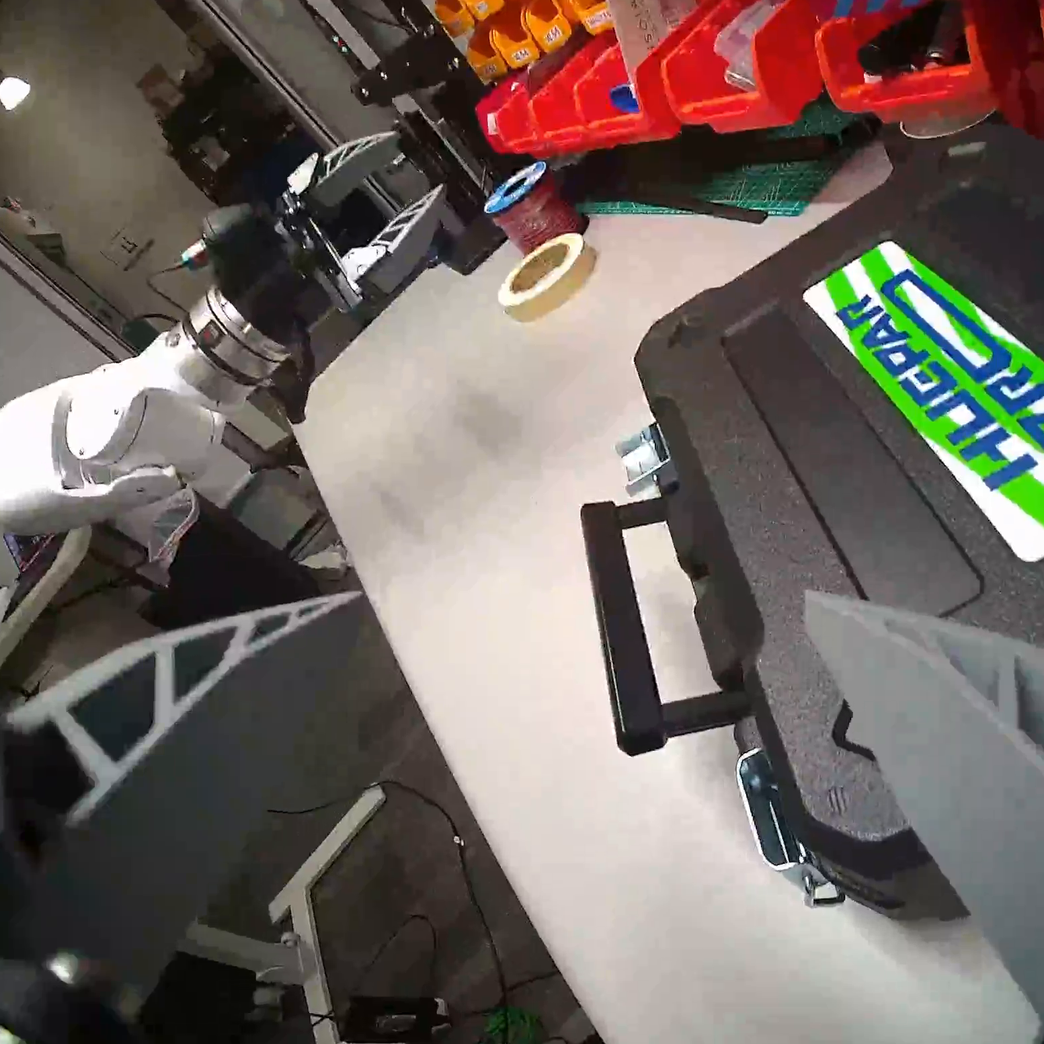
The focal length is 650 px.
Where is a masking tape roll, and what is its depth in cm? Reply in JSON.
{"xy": [562, 263], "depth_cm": 68.1}
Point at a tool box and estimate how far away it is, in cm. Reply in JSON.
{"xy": [1004, 402], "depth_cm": 18.5}
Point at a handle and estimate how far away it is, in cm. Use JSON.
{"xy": [645, 721], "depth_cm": 22.0}
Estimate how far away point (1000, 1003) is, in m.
0.16
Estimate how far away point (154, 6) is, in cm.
412.5
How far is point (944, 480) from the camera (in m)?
0.18
